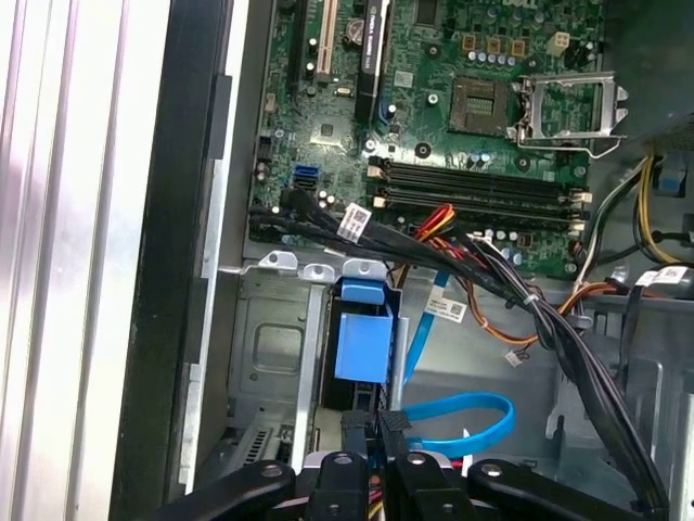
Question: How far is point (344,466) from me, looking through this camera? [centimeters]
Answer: 11.1 cm.

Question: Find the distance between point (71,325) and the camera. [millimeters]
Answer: 325 mm.

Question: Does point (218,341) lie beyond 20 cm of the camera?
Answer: Yes.

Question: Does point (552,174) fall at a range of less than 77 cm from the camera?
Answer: Yes.

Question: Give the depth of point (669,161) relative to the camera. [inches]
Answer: 12.9 in.

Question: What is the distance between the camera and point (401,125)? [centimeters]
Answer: 31.6 cm.

